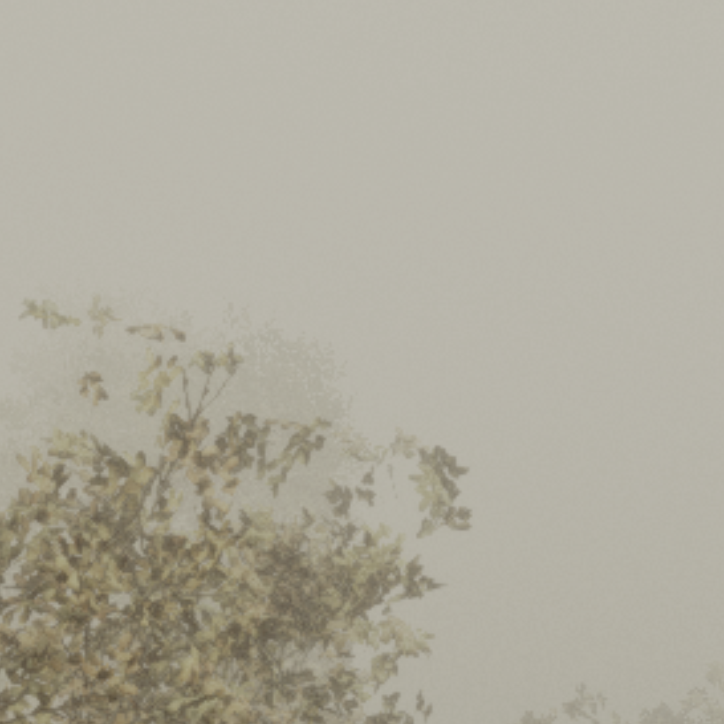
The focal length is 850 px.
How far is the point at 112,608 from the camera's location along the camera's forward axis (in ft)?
20.4

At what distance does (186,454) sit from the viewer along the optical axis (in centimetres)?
589

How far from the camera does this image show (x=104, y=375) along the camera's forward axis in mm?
22263

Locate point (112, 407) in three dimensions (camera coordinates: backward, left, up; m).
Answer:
(-23.78, 6.34, -1.46)

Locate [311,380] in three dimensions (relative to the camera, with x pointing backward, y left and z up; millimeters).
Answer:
(-24447, 1206, -749)

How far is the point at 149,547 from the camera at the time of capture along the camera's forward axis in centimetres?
697

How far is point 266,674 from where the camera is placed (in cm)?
717

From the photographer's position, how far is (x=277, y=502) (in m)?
23.7

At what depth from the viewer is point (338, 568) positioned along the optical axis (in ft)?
24.7

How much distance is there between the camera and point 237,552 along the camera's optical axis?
23.3ft

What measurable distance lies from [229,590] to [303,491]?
15.9 meters

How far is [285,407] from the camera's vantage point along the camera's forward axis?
2254 cm

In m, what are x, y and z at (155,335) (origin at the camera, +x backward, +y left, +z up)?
(-6.20, 1.36, 0.11)
